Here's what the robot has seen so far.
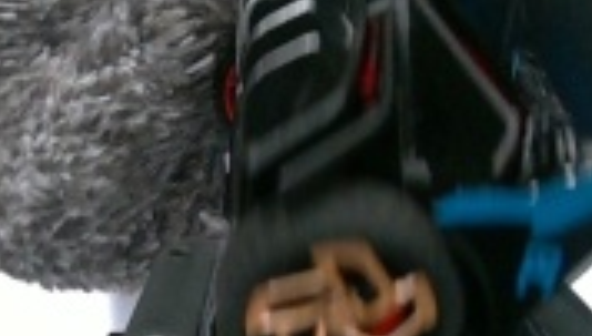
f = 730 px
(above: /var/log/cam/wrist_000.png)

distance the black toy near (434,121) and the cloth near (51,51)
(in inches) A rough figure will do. 3 inches
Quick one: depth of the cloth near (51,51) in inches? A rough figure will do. 4 inches
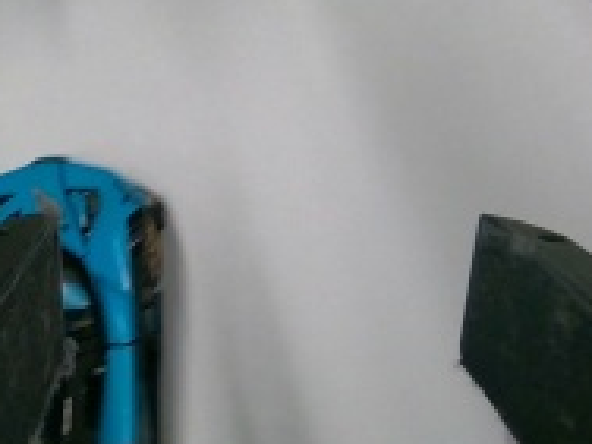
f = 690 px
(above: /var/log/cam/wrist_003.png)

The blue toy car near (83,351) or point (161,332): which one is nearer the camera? the blue toy car near (83,351)
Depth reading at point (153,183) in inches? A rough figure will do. 8 inches
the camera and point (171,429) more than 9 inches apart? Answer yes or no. no
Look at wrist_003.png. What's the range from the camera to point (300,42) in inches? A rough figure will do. 9 inches
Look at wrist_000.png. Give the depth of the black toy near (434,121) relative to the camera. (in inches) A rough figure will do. 3 inches
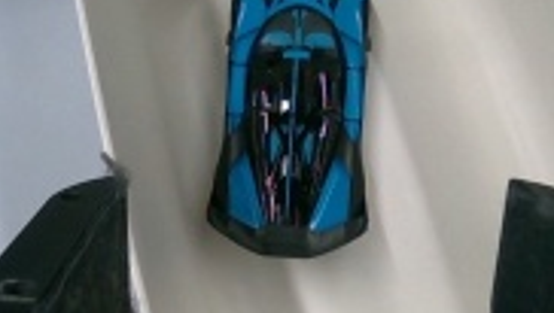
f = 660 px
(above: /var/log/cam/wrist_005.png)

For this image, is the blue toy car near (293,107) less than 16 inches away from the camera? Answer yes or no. yes
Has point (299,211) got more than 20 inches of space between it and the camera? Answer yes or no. no
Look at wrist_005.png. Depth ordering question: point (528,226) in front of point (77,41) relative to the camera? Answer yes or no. yes
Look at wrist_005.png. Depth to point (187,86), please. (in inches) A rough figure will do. 13 inches
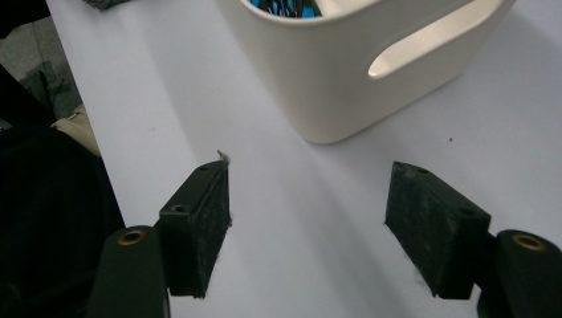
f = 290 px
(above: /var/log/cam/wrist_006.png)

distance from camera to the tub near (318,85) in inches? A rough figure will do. 6 inches
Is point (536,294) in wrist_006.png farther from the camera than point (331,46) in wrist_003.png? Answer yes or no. no
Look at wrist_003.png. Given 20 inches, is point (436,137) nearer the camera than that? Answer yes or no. yes
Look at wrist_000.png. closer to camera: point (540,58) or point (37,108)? point (540,58)
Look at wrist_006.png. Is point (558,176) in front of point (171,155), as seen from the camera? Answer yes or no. yes
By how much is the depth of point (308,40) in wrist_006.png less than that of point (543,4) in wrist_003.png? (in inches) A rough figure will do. 5 inches
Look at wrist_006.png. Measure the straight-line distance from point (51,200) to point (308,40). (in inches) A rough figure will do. 14 inches
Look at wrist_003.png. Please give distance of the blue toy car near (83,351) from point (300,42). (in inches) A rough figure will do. 5 inches
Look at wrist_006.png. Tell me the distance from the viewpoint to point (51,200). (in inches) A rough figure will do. 13 inches
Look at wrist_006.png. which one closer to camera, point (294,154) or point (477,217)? point (477,217)
